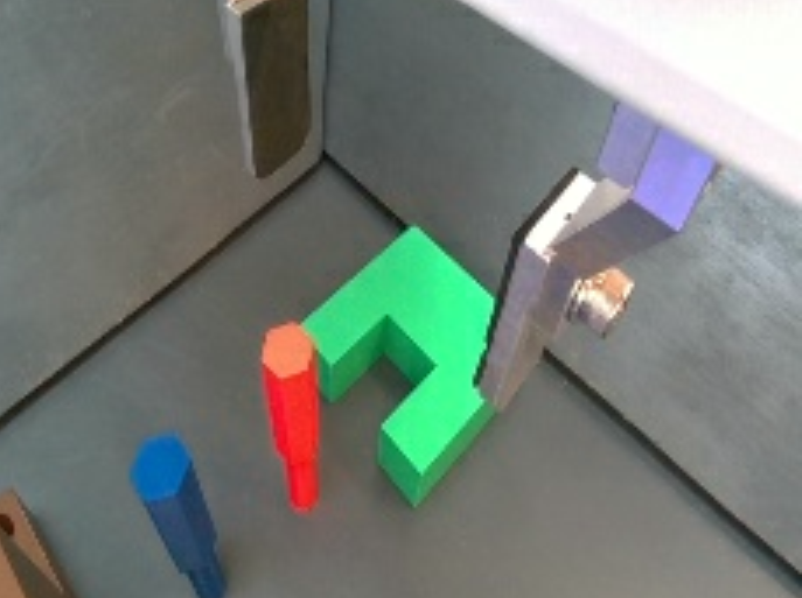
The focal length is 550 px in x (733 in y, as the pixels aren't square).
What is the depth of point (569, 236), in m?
0.11
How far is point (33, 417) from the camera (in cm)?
33.0
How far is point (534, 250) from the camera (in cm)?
11.2
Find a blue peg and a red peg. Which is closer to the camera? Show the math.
Blue peg: pixel (180, 519), depth ≈ 21.0 cm
Red peg: pixel (292, 414), depth ≈ 23.8 cm
Comparison: 21.0 < 23.8
Closer: blue peg
